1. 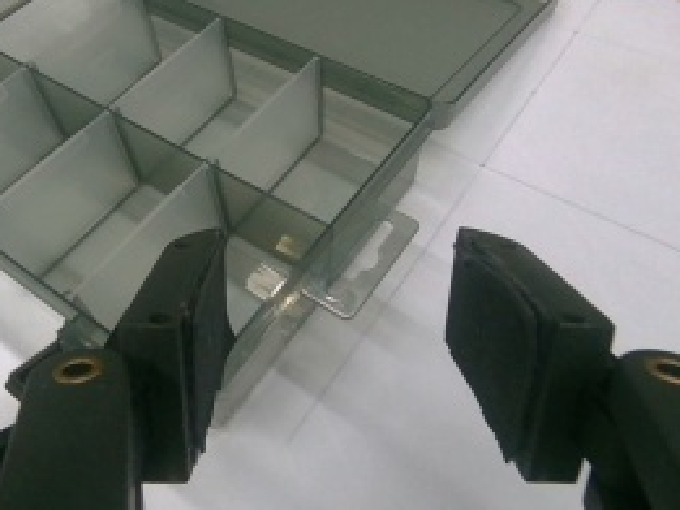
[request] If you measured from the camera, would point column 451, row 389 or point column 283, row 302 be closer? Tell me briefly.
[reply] Point column 283, row 302 is closer.
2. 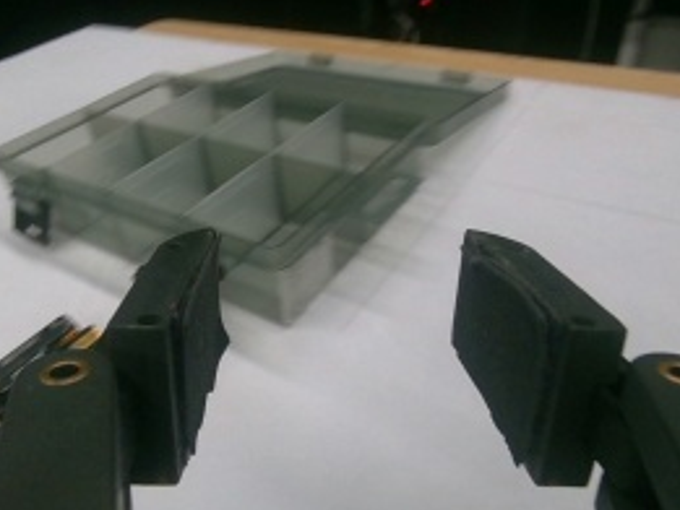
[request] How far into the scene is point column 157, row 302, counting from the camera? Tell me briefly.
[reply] Approximately 75 mm.
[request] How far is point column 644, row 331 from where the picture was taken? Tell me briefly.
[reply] About 223 mm.
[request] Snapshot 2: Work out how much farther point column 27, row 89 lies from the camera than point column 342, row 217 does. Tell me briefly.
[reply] Roughly 252 mm.
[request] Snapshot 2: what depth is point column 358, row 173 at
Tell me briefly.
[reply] Depth: 251 mm.
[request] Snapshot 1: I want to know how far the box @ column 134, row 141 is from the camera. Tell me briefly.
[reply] The camera is 206 mm from the box @ column 134, row 141.
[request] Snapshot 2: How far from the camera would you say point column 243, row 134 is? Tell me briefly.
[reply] Close to 320 mm.
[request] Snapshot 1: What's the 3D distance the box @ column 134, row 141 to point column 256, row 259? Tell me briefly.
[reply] roughly 63 mm
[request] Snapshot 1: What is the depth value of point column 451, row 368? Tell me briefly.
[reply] Depth: 191 mm.
